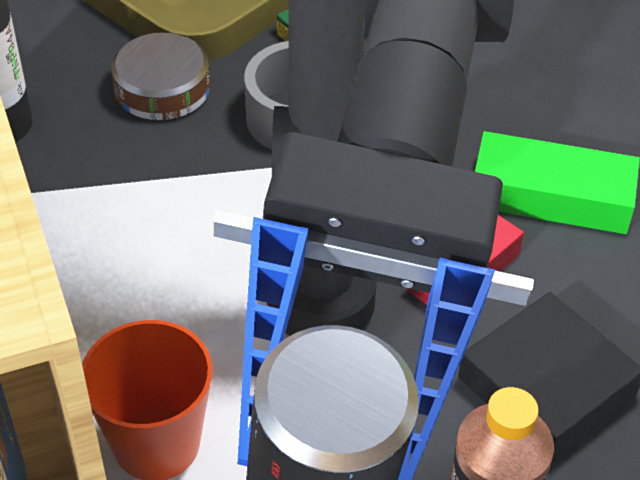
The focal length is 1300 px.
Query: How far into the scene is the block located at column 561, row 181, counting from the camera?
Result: ~41.2 inches
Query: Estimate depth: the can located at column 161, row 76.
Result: ~44.1 inches
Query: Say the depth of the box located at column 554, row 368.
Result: ~36.5 inches
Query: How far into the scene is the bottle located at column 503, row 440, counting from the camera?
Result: ~31.2 inches
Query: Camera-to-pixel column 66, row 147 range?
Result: ~43.8 inches
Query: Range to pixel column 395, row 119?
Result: ~21.2 inches
